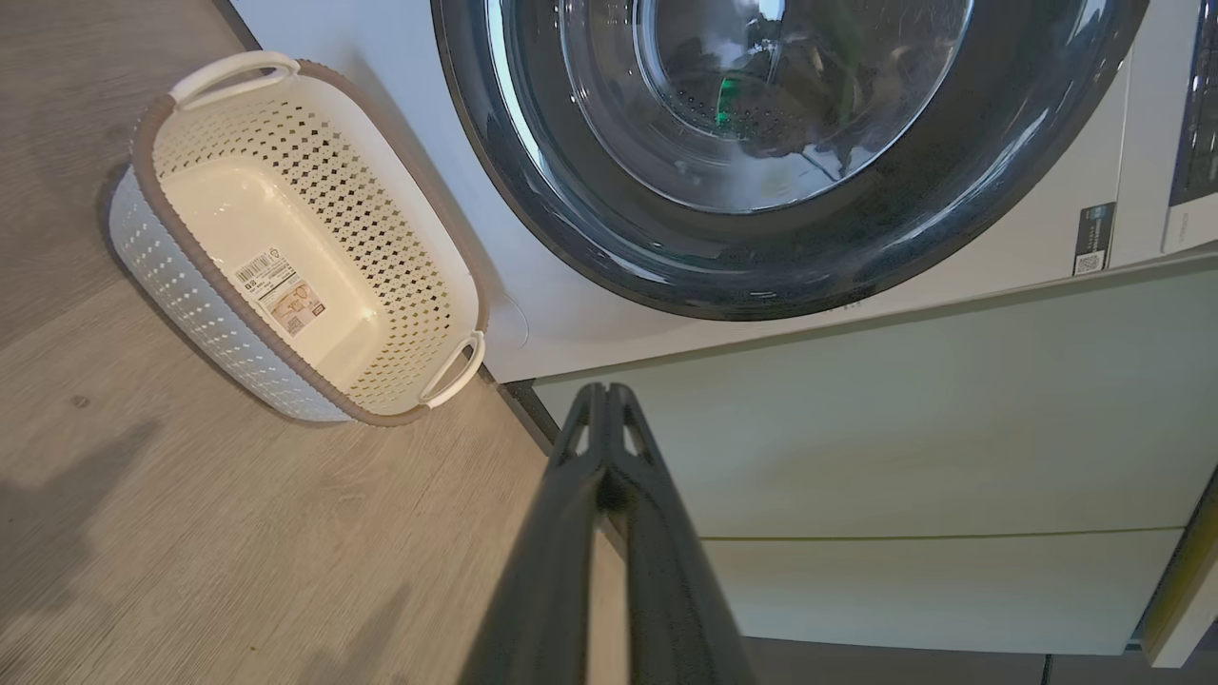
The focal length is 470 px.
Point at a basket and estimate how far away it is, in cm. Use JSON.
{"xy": [189, 296], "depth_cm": 32.9}
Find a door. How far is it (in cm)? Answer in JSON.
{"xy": [761, 266], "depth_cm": 42.7}
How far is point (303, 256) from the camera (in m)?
0.500
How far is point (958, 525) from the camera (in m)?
0.624
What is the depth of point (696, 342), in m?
0.547
